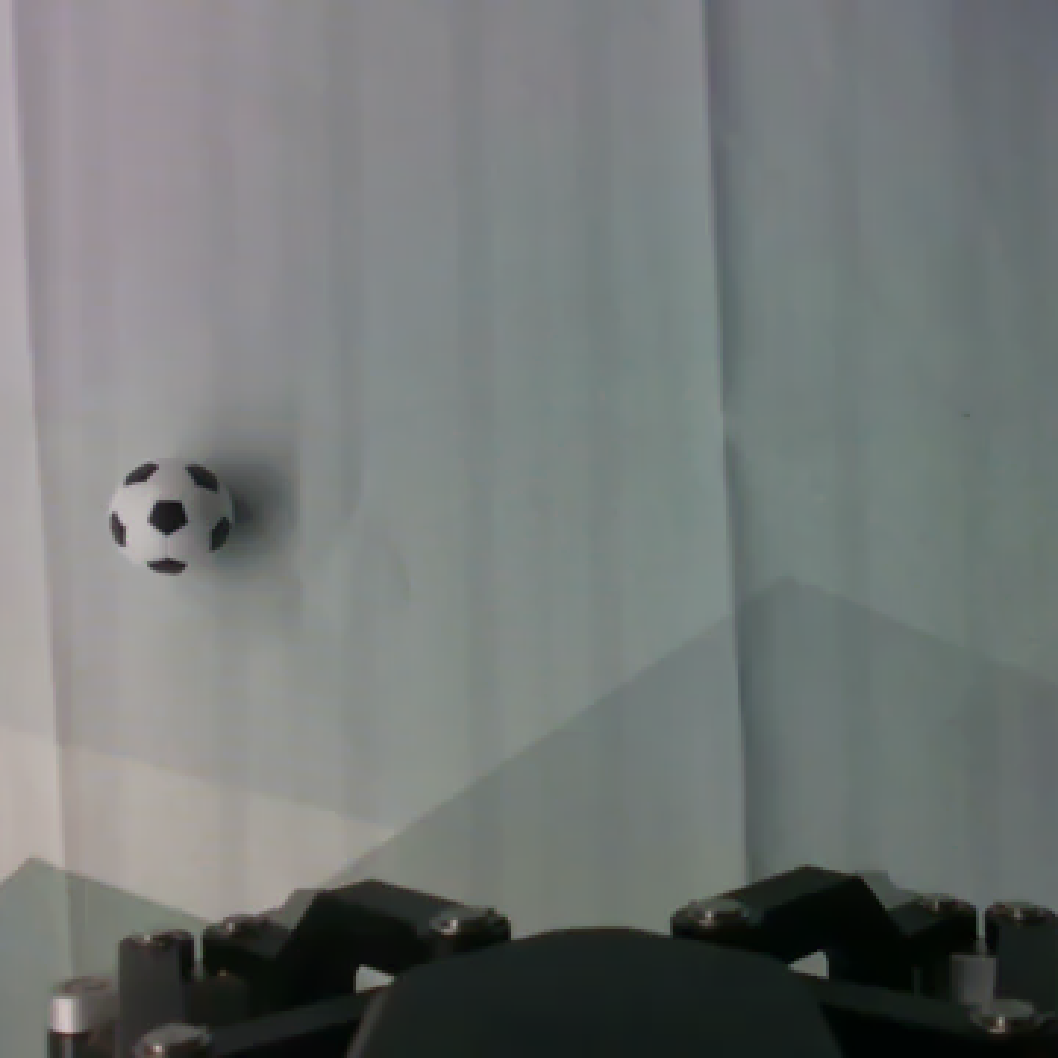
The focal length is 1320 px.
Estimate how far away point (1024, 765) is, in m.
0.429
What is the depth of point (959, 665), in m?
0.429
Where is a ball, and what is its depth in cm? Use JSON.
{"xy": [171, 504], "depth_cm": 39.0}
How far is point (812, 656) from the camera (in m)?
0.428
